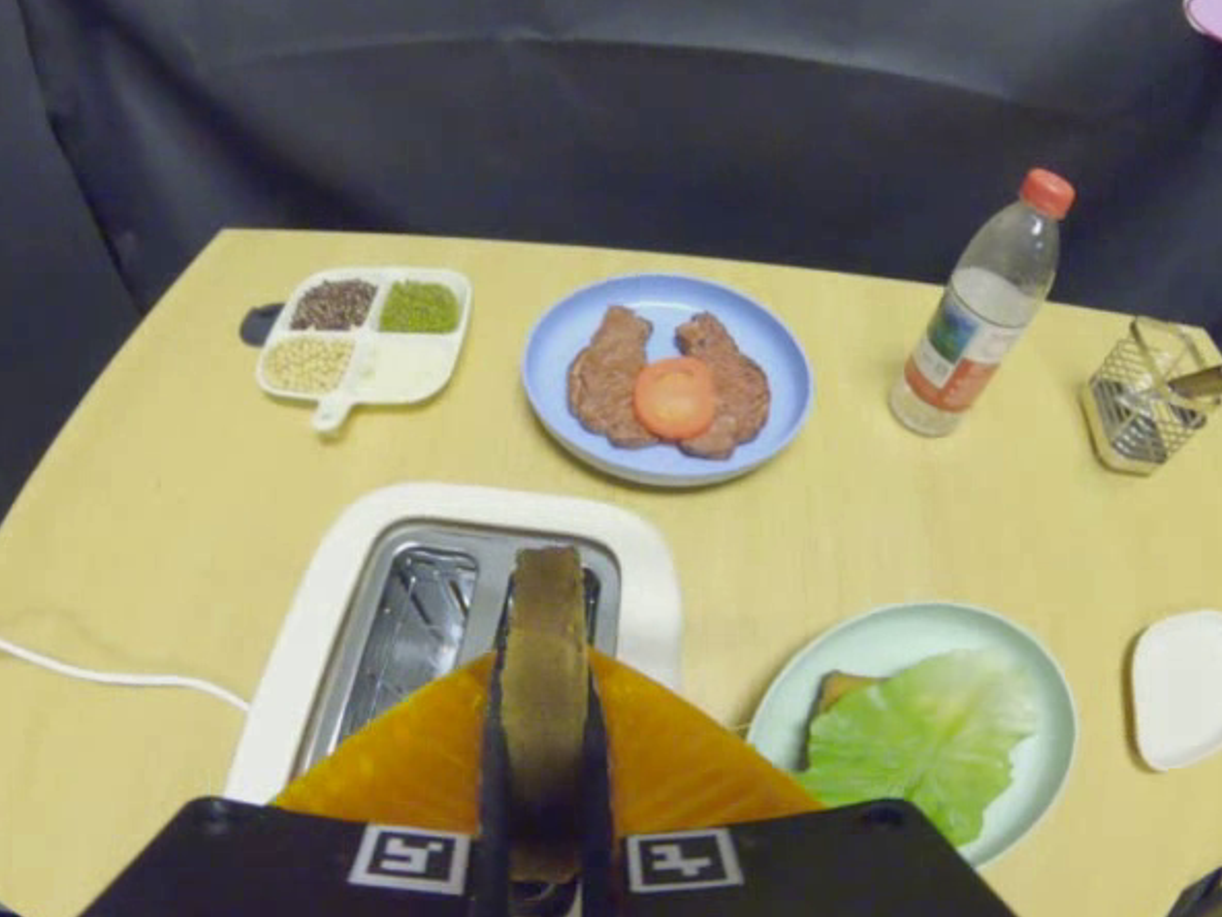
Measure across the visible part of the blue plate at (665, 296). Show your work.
Real size ≈ 21.1 cm
Edge pixels: (525, 381), (812, 381)
Apparent size = 812 - 525 = 287 px
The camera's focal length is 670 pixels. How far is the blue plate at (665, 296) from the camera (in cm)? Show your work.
Distance from the camera = focal length · real size / apparent size = 670 · 21.1 / 287 = 49.3 cm
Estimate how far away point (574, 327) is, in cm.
51.2
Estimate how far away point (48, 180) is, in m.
0.570
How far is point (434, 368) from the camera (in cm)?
47.2
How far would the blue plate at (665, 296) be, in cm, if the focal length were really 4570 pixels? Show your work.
Distance from the camera = focal length · real size / apparent size = 4570 · 21.1 / 287 = 336.0 cm
